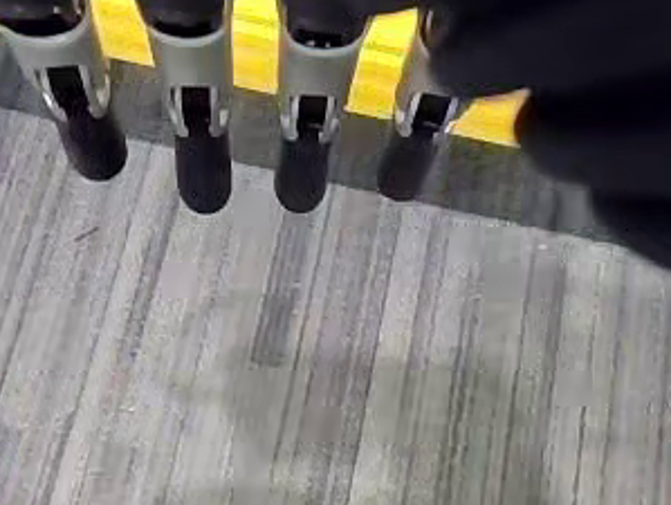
[request] How far back from the lens is the surface at [191, 387]?
[reply] Estimated at 21.8 in.
[request] The surface at [194, 456] — depth?
[reply] Looks like 20.9 in.
[request] Of the surface at [234, 432] and the surface at [420, 223], which is a longer way from the camera?
[reply] My answer is the surface at [420, 223].
